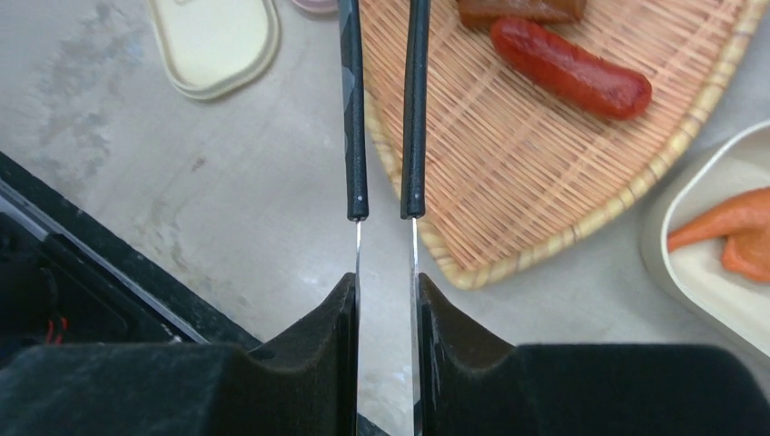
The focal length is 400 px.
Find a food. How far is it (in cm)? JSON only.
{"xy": [605, 88], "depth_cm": 20.5}
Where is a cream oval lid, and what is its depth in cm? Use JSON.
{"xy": [215, 34], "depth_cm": 31.1}
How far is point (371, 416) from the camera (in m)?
0.273
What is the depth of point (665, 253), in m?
0.189
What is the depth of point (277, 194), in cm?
29.8
